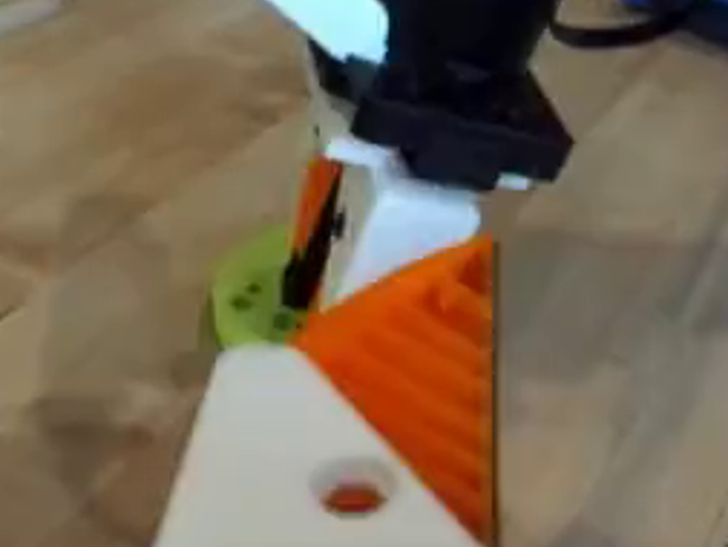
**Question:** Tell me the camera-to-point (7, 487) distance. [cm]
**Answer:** It's roughly 36.5 centimetres from the lens.

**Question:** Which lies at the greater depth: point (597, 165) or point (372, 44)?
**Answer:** Point (597, 165) is further.

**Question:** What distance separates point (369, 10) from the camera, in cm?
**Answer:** 28.8 centimetres, roughly.

